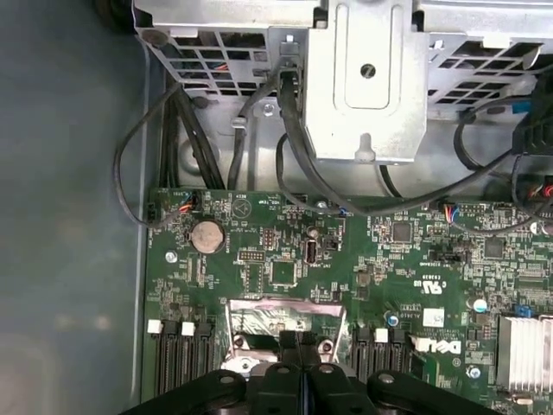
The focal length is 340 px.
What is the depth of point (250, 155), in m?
0.23
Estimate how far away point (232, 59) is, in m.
0.17
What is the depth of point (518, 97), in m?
0.20
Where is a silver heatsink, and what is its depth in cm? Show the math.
Position in the image: (524, 352)
Edge pixels: (524, 390), (527, 318)
Apparent size = √((527 - 524)² + (390 - 318)²) = 72 px
Actual size ≈ 4.3 cm
Depth = focal length × actual size / apparent size = 340 × 4.3 / 72 = 20.3 cm
